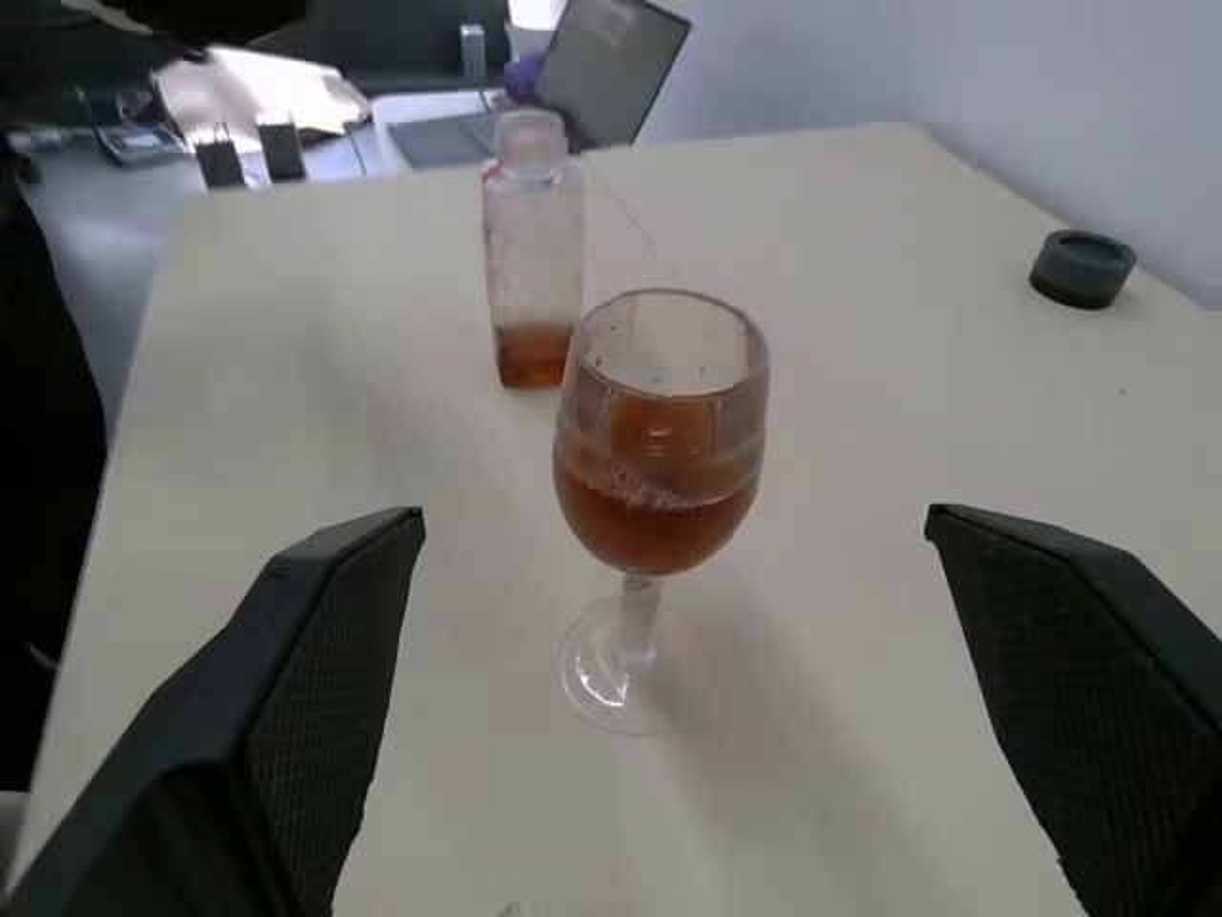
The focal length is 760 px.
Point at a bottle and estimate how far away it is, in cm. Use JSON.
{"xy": [531, 180], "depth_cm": 39.2}
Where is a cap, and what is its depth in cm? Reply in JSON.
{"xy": [1083, 268], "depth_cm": 54.3}
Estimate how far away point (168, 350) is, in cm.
49.6
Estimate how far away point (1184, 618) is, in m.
0.07
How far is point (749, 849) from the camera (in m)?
0.28
